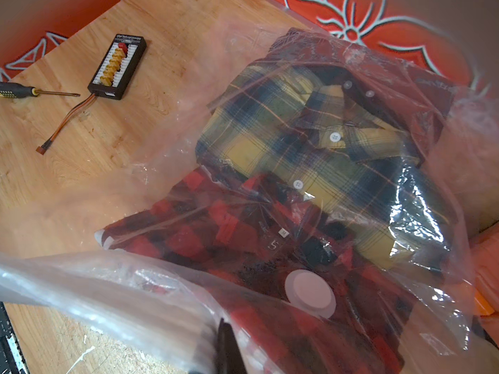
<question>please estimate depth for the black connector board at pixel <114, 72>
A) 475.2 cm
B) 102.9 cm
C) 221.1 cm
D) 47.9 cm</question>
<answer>D)</answer>
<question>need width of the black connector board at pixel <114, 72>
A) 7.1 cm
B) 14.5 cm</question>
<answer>A)</answer>
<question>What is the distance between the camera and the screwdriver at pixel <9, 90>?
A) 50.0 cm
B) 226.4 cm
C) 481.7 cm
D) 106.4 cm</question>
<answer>A)</answer>
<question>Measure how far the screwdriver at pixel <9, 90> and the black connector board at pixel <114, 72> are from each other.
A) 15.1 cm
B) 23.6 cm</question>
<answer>B)</answer>
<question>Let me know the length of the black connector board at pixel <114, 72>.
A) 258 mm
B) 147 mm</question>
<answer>B)</answer>
